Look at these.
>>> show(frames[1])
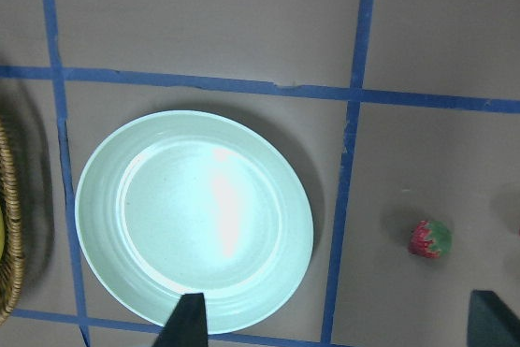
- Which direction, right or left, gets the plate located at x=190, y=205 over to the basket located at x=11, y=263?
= left
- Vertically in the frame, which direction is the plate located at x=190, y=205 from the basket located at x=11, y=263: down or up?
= up
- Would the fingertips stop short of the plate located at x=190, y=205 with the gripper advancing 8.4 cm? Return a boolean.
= true
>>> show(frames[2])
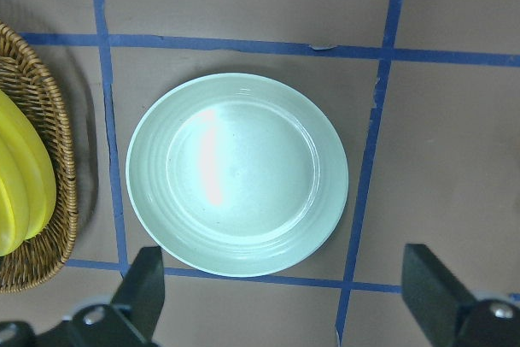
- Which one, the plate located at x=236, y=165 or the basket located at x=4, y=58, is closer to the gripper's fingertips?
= plate
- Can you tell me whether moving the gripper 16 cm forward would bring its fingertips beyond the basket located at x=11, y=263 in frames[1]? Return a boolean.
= false
